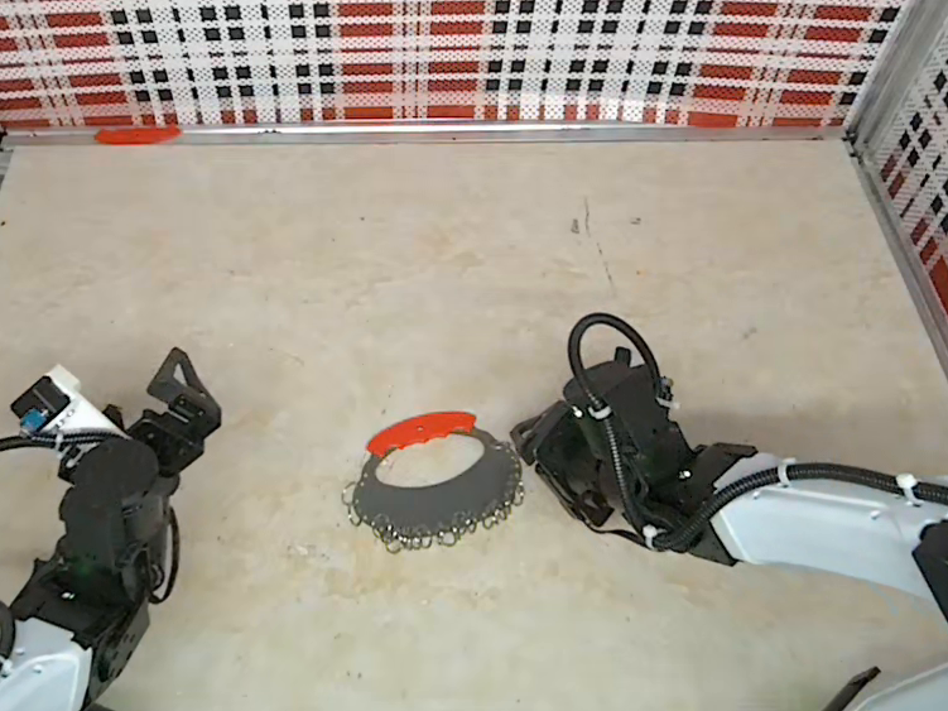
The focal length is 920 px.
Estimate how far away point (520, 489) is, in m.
0.91
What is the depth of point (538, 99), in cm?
129.1
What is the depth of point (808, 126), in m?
1.27
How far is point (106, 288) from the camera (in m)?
1.09
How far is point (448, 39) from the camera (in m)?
1.21
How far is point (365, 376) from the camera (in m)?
1.01
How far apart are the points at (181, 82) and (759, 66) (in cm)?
77.2
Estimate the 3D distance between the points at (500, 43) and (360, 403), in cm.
51.0
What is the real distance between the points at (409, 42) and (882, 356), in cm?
67.3
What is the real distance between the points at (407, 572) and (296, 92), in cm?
66.4
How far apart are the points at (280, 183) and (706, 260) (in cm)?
54.0
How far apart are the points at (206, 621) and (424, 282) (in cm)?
44.2
